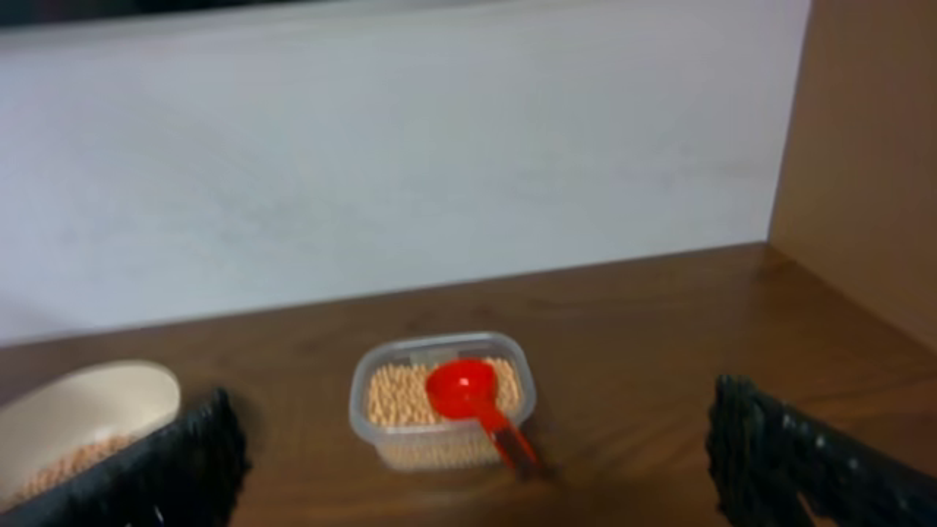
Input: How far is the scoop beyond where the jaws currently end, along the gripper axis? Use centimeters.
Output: It's 28.3 centimetres.
